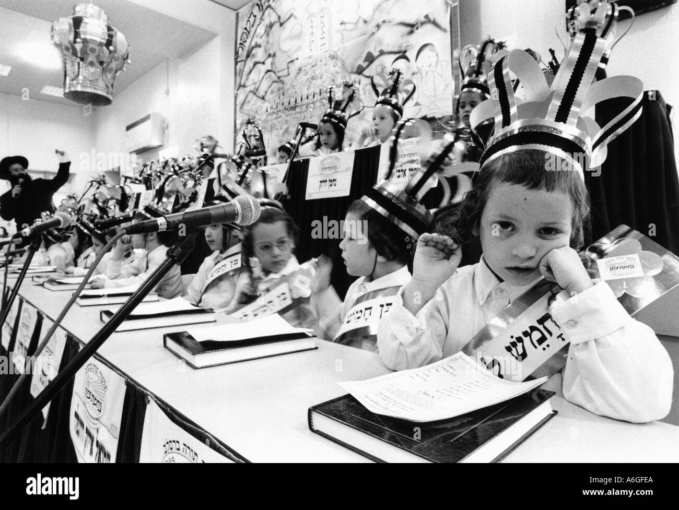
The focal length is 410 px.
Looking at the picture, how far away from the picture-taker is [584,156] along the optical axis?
0.76 metres

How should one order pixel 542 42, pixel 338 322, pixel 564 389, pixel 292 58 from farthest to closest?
1. pixel 292 58
2. pixel 542 42
3. pixel 338 322
4. pixel 564 389

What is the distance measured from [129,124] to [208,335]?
6.05 metres

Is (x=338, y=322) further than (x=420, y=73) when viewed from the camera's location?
No

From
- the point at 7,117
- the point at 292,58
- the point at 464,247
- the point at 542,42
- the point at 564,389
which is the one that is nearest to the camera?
the point at 564,389

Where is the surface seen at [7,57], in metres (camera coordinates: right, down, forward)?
(-3.99, -2.38, 4.90)

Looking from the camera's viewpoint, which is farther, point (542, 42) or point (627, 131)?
point (542, 42)

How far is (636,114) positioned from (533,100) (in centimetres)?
23

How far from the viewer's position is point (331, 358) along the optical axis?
95 cm

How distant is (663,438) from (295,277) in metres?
1.53

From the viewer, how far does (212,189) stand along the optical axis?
2.58 m

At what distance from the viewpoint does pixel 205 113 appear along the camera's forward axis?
4.53 m

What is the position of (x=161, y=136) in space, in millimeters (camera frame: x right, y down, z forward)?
(-2326, -1546, 5320)

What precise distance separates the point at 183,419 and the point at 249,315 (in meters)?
1.43

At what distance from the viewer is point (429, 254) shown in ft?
3.01

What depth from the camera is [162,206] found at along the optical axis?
110 inches

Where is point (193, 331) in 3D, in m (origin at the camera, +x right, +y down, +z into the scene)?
(-0.37, 0.20, 1.05)

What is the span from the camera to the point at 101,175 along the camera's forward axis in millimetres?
5664

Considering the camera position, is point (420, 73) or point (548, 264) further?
point (420, 73)

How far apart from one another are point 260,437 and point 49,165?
830cm

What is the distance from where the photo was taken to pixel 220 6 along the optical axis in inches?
168

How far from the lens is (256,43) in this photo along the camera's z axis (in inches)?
156

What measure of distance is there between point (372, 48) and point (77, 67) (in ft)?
7.75
